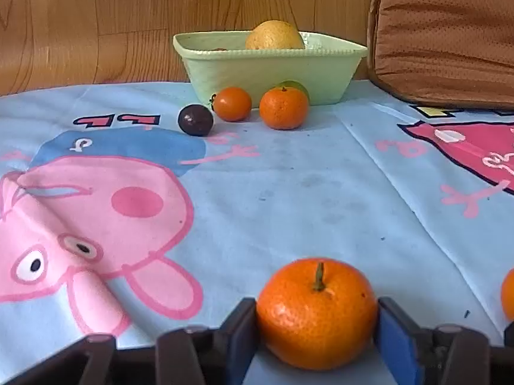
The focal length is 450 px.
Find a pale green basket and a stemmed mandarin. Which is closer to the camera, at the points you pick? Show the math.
Pale green basket: pixel (269, 68), depth ≈ 35.1 cm
Stemmed mandarin: pixel (316, 313), depth ≈ 13.3 cm
Depths: 13.3 < 35.1
Closer to the camera: stemmed mandarin
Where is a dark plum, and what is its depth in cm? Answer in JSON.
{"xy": [196, 120], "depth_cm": 30.4}
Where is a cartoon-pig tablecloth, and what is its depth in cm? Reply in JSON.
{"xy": [312, 202], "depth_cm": 24.2}
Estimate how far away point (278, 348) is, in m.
0.137
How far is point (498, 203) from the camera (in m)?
0.257
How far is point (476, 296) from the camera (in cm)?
18.7
